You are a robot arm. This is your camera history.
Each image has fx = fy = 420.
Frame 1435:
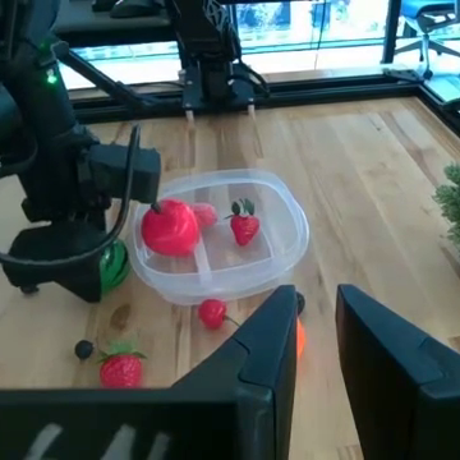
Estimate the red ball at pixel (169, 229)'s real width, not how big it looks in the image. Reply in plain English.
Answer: It measures about 5.7 cm.
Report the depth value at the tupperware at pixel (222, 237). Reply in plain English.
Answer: It's about 46.5 cm away.
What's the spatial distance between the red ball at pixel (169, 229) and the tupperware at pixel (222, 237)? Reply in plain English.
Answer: Approximately 7.1 cm.
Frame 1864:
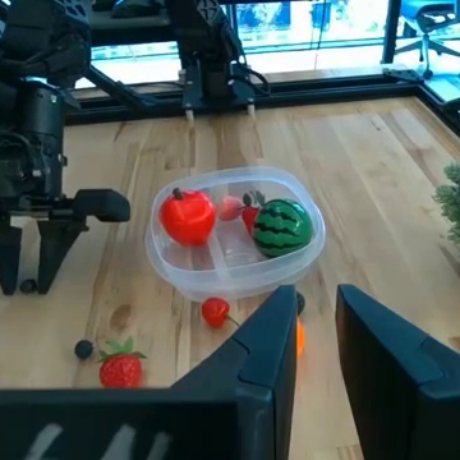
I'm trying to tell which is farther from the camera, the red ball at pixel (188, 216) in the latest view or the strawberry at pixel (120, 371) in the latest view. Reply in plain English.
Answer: It would be the red ball.
